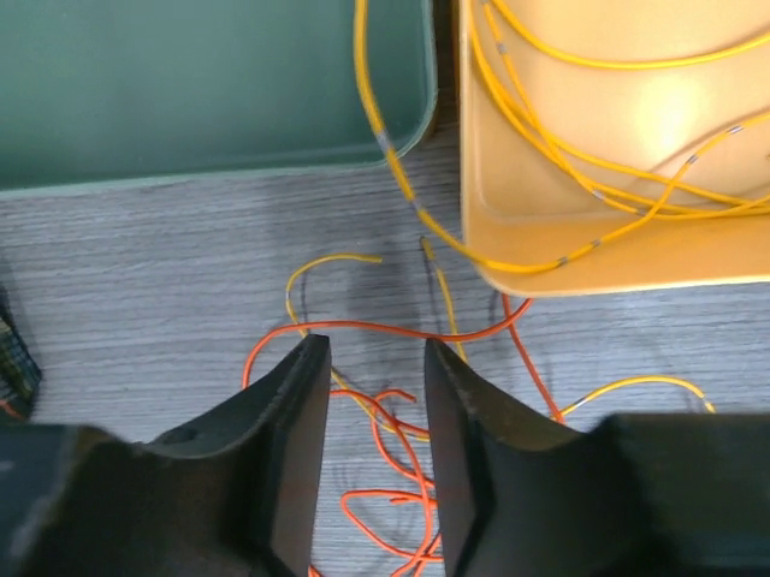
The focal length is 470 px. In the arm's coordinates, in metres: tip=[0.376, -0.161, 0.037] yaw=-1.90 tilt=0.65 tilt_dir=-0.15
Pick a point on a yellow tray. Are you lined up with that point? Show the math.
Yellow tray: pixel (645, 119)
Spot straight below the gripper: (383, 328)
Offset right in the image ≈ 0.078 m
Offset up in the image ≈ 0.070 m
Image right, in the arm's axes = (cos(yaw), sin(yaw)) = (cos(-1.90), sin(-1.90)) = (-0.323, -0.946)
Image up, in the arm's axes = (-sin(yaw), cos(yaw)) = (0.946, -0.323)
Move = offset right × image right + offset up × image up = 0.078 × (-0.323, -0.946) + 0.070 × (0.946, -0.323) = (0.041, -0.096) m
New position = tip + move = (0.376, -0.161) + (0.041, -0.096) = (0.417, -0.257) m
Length of the move = √(0.041² + (-0.096)²) = 0.104 m
Lined up (within 0.02 m)? 0.104 ≥ 0.02, so no
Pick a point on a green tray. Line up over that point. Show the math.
Green tray: pixel (153, 90)
Spot straight below the gripper: (383, 328)
Offset right in the image ≈ -0.077 m
Offset up in the image ≈ 0.080 m
Image right, in the arm's axes = (cos(yaw), sin(yaw)) = (cos(-1.90), sin(-1.90)) = (-0.323, -0.946)
Image up, in the arm's axes = (-sin(yaw), cos(yaw)) = (0.946, -0.323)
Move = offset right × image right + offset up × image up = -0.077 × (-0.323, -0.946) + 0.080 × (0.946, -0.323) = (0.101, 0.047) m
New position = tip + move = (0.376, -0.161) + (0.101, 0.047) = (0.477, -0.114) m
Length of the move = √(0.101² + 0.047²) = 0.111 m
Already lined up (within 0.02 m)? 0.111 ≥ 0.02, so no
